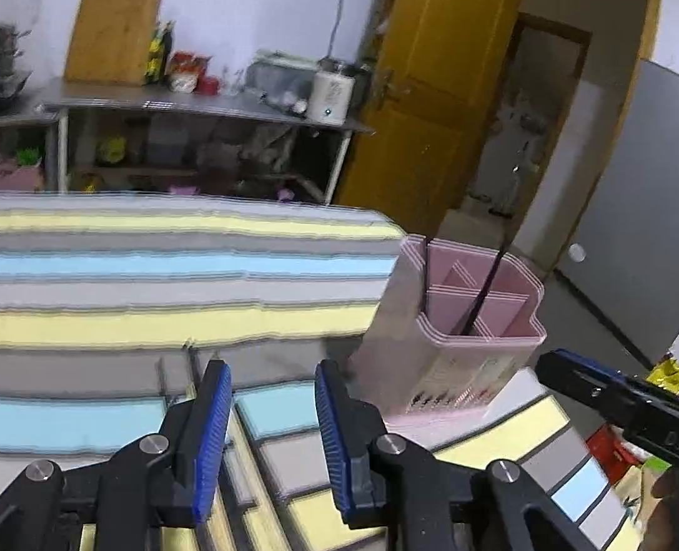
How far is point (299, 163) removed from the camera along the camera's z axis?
5.638ft

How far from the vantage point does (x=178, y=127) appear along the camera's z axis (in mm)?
1326

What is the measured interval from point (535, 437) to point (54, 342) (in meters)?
0.500

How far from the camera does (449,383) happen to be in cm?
31.2

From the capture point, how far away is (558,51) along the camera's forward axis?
2.546 m

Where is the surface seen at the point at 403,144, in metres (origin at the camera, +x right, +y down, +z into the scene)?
(0.309, -0.601, 1.701)

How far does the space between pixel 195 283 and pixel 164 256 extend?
0.062m

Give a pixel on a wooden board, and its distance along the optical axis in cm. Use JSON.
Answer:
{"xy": [114, 29], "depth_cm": 101.3}

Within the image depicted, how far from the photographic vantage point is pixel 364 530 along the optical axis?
23.6cm

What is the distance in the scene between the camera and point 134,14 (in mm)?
1019

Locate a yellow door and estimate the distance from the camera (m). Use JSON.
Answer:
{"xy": [449, 47], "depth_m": 1.490}

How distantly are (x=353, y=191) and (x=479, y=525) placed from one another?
5.567 ft

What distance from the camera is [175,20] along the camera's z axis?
1159 millimetres

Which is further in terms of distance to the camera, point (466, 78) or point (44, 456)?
point (466, 78)

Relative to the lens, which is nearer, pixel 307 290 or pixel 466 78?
pixel 307 290

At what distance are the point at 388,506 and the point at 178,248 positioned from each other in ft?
1.431

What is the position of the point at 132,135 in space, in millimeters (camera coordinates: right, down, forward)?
(-774, -544, 1247)

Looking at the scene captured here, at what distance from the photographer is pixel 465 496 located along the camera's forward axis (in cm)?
6.7

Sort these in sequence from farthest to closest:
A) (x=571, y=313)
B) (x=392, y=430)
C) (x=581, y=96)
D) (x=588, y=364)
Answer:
1. (x=581, y=96)
2. (x=571, y=313)
3. (x=392, y=430)
4. (x=588, y=364)
